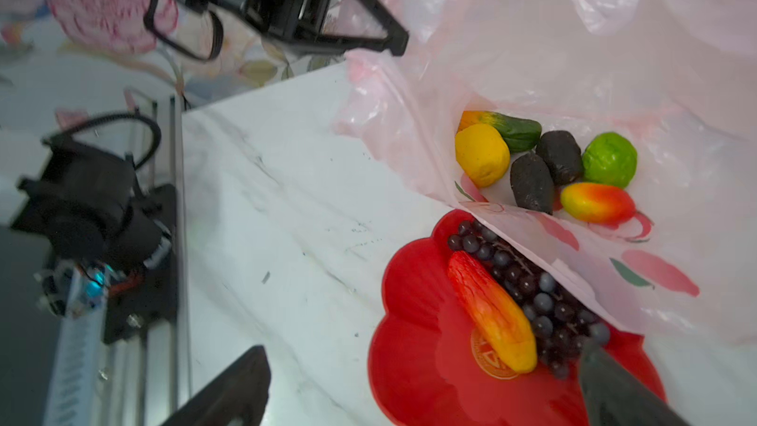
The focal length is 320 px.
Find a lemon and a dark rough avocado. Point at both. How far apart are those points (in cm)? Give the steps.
Lemon: at (482, 151), depth ~ 39.7 cm
Dark rough avocado: at (529, 172), depth ~ 39.2 cm
Offset in the image plane ~ 6.3 cm
Depth offset = 39.7 - 39.2 = 0.5 cm
Distance = sqrt(offset in the image plane**2 + depth offset**2) = sqrt(6.3**2 + 0.5**2) = 6.3 cm
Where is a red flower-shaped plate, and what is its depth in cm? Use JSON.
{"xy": [495, 424], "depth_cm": 28.8}
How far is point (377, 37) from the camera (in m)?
0.22
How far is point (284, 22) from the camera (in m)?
0.20
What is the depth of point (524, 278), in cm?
31.1
